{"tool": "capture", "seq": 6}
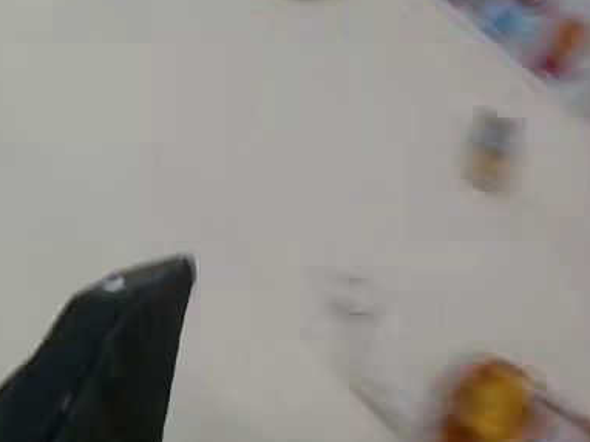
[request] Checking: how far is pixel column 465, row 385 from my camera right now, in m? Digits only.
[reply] 0.183
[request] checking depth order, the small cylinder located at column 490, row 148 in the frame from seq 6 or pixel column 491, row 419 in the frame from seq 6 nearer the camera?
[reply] pixel column 491, row 419 in the frame from seq 6
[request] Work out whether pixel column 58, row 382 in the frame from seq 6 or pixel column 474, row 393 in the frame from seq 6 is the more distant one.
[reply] pixel column 474, row 393 in the frame from seq 6
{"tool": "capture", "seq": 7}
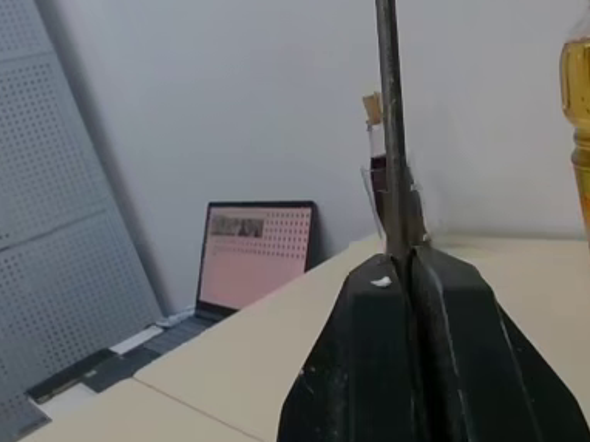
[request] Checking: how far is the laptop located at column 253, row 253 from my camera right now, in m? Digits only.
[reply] 1.092
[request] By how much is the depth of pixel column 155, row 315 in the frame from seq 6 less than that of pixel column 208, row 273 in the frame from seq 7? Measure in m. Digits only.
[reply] 1.129
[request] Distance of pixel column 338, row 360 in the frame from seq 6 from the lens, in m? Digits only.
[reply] 0.212
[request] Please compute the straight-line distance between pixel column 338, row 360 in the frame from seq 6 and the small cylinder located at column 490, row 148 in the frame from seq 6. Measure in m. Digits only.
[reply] 0.160
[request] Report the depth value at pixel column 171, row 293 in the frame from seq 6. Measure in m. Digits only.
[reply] 0.094
